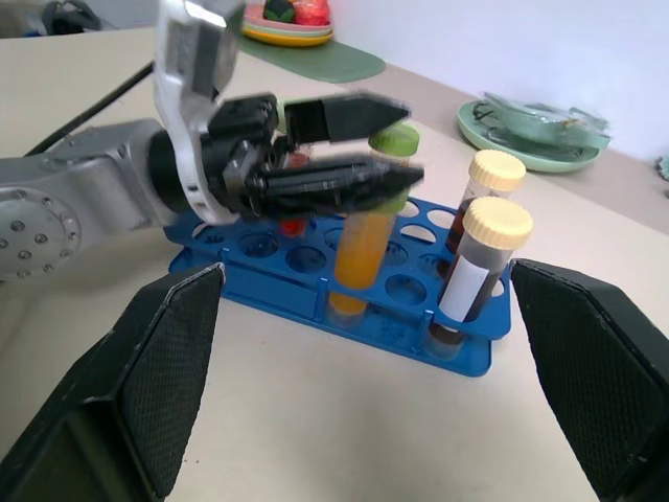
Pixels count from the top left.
Work out how far the spot at pixel [180, 35] is from the camera's viewpoint. In mm, please. Roughly is fine.
Answer: 164 millimeters.
Estimate the camera's range to the yellow-filled tube at [362, 243]. In mm, please. Roughly is fine.
Answer: 243 millimeters.
depth from camera for the spot at pixel [158, 393]
In mm, please. Roughly is fine.
Answer: 67 millimeters.
Give me the depth of the spot at pixel [537, 164]. In mm, please. Roughly is fine.
Answer: 505 millimeters.
Quick one: depth of the spot at pixel [595, 366], in mm? Roughly is fine.
Answer: 70 millimeters.
Camera-to-spot at pixel [223, 77] range, in mm? Roughly is fine.
Answer: 197 millimeters.
